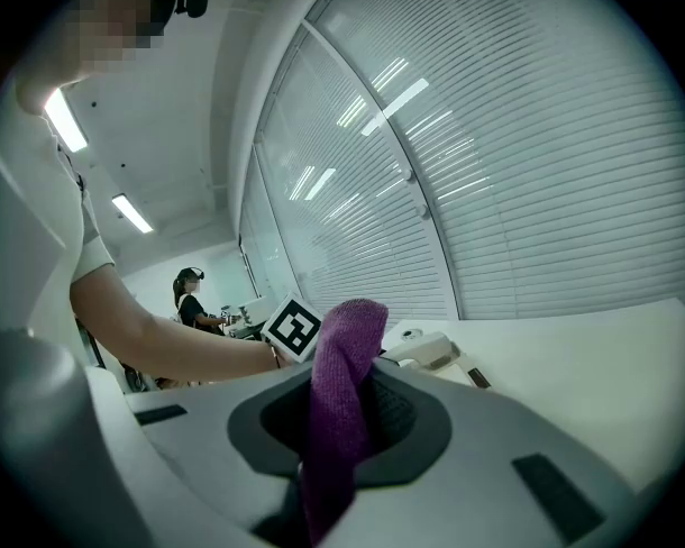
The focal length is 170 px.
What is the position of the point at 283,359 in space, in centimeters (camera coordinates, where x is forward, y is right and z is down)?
(22.8, -8.7, 12.7)

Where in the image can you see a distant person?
[191,295]

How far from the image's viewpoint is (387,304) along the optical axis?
0.659m

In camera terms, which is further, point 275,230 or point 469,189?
point 275,230

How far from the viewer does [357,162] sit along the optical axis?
1.825ft

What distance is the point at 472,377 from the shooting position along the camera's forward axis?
0.550 ft

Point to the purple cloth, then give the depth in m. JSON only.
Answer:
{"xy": [345, 361], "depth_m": 0.078}

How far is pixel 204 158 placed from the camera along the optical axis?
2.048m

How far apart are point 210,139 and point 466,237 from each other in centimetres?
331.2

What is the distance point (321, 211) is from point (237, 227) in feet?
10.375

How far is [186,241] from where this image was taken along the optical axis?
322.0cm

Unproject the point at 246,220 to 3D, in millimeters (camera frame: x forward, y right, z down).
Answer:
(2333, -1462, -816)

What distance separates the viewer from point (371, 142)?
0.484 metres

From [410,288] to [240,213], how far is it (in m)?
2.941

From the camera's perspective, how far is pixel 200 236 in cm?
339.7

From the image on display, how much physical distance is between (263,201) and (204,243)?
3.284 metres

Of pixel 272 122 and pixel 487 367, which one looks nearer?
pixel 487 367

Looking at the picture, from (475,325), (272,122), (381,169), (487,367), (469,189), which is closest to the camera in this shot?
(487,367)

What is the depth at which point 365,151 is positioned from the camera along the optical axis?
1.686 ft
